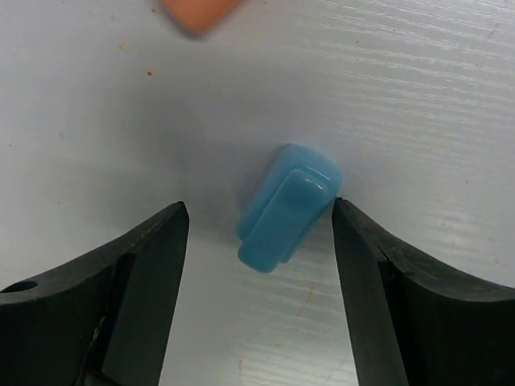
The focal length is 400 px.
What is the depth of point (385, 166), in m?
0.142
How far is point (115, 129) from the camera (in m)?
0.146
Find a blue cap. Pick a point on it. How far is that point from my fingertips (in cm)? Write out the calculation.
Where the fingertips would meet: pixel (259, 211), depth: about 14.9 cm
Blue cap: pixel (302, 184), depth: about 13.5 cm
Ahead = object depth - fingertip depth = 13.5 - 14.9 = -1.4 cm
Right of the fingertips: about 1.5 cm
Down from the fingertips: about -1.1 cm
Distance = sqrt(ahead^2 + right^2 + down^2) = sqrt((-1.4)^2 + 1.5^2 + (-1.1)^2) = 2.3 cm
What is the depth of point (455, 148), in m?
0.138
